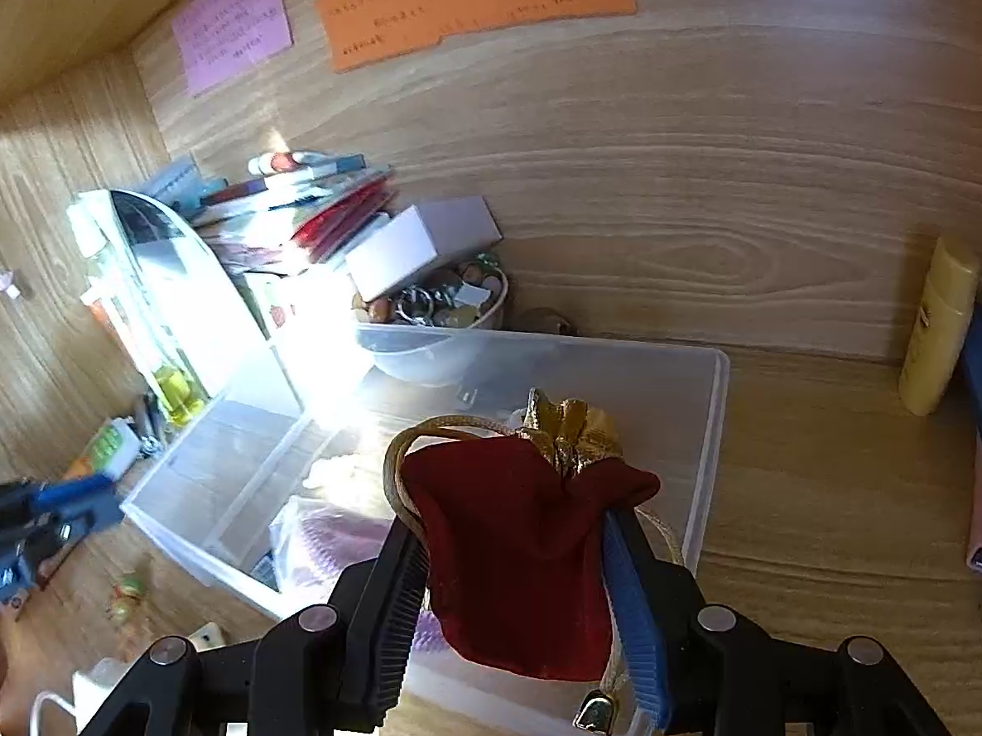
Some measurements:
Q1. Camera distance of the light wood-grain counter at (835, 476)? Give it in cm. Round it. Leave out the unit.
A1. 22

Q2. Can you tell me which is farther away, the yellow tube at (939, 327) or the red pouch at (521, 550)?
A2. yellow tube

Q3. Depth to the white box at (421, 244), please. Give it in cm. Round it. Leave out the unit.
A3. 28

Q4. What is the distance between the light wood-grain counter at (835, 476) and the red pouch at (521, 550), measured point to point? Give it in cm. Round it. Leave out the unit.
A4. 20

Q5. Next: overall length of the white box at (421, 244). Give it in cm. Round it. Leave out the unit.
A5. 10

